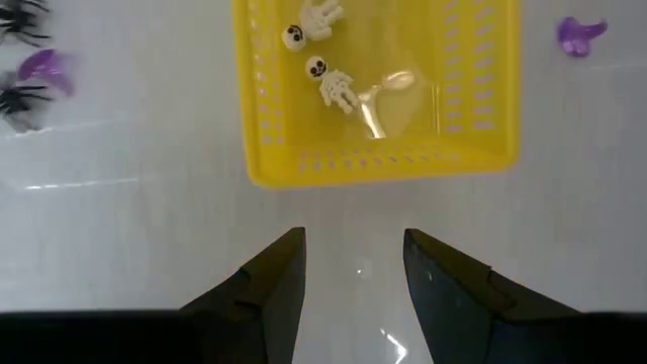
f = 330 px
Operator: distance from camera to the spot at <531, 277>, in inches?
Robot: 8.0 in or so.
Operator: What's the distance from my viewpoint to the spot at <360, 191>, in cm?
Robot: The depth is 19.4 cm.
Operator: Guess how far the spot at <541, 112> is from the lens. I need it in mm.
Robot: 191 mm, roughly.
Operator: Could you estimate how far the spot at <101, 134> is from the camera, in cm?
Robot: The camera is 18.4 cm from the spot at <101, 134>.
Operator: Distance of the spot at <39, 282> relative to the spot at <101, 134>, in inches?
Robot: It's about 3.9 in.
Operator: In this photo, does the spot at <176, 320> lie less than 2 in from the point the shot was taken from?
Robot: Yep.
